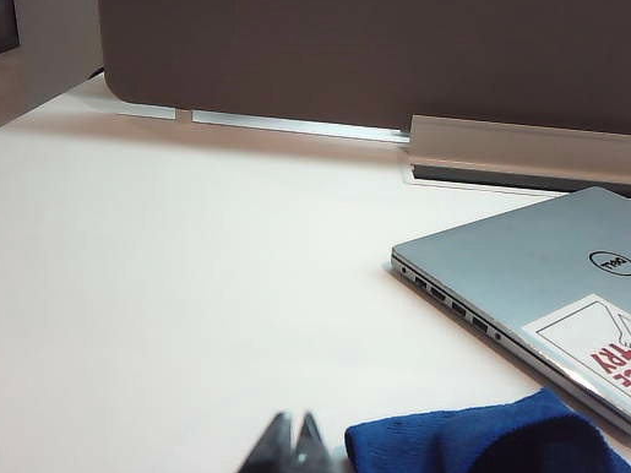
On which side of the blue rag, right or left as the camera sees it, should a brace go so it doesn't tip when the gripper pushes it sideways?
right

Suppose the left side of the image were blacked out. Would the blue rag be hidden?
no

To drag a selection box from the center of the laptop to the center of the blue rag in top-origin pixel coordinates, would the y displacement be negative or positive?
positive

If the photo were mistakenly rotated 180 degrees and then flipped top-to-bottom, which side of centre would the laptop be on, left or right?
left

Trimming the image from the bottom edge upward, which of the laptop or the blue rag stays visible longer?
the laptop

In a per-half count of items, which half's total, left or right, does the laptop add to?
right

